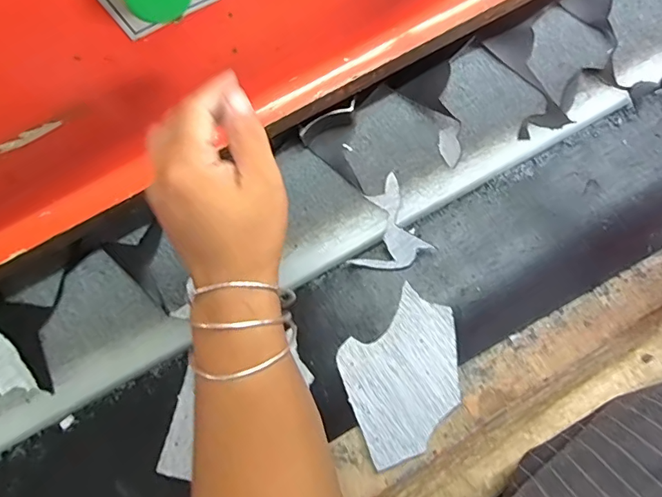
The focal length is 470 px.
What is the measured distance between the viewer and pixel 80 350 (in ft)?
1.514

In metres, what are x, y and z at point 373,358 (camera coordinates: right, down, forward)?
(0.042, 0.101, 0.451)

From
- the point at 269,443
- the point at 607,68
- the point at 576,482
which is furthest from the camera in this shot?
the point at 607,68

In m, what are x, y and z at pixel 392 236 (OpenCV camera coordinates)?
(0.060, -0.012, 0.447)

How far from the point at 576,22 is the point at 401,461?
1.543 feet

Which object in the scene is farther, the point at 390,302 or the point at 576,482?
the point at 390,302

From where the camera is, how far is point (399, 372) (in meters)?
0.441

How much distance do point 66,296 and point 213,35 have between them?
0.946 ft

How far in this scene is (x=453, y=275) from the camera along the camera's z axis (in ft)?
1.528

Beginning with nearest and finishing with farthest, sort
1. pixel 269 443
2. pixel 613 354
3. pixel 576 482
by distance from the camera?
pixel 576 482, pixel 269 443, pixel 613 354

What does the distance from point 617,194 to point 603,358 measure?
0.560ft

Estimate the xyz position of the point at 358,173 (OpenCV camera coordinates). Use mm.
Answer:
(28, -75, 460)

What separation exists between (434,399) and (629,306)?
0.204m

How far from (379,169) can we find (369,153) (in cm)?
2.0

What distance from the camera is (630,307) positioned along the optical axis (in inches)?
16.70

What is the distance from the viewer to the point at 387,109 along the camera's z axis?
47.0 cm

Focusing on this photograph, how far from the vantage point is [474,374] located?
432 mm

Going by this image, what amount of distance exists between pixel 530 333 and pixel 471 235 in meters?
0.109

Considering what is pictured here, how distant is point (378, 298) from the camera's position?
469mm

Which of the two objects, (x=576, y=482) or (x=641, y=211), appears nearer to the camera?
(x=576, y=482)

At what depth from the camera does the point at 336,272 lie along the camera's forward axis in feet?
1.573

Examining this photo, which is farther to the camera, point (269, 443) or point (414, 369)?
point (414, 369)

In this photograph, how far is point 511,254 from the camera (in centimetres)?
46.1
